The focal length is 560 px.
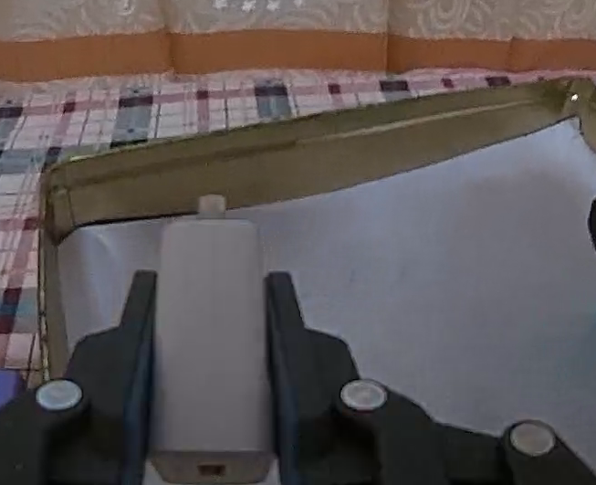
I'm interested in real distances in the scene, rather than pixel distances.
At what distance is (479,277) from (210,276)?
0.155 meters

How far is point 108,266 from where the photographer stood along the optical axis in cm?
20.7

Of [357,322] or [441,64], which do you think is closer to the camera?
[357,322]

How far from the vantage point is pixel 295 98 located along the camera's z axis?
0.343m

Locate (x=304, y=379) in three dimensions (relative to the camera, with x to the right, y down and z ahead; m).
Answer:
(0.001, 0.022, 0.090)

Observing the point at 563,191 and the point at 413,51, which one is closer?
the point at 563,191

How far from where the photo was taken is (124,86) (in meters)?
0.335

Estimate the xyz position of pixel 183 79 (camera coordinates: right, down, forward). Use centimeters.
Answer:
(-7.4, -10.7, 35.1)

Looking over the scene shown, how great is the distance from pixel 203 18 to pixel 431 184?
0.600ft

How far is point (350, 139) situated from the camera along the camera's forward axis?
248mm

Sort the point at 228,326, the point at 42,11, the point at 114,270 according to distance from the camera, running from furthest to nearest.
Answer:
1. the point at 42,11
2. the point at 114,270
3. the point at 228,326

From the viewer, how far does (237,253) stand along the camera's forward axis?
0.109 metres

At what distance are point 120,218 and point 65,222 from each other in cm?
2.4

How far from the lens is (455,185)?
0.881 feet

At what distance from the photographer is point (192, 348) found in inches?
3.83

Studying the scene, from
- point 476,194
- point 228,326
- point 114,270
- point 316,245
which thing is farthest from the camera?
point 476,194

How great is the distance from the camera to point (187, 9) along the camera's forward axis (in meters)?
0.327

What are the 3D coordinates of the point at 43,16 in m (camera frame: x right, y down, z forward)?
(-0.158, -0.139, 0.303)

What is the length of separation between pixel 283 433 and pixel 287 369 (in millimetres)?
11

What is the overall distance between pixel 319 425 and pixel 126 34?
12.21 inches

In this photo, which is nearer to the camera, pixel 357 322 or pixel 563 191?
pixel 357 322

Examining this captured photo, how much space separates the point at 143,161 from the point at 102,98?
147mm

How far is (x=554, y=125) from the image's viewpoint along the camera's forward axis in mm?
300
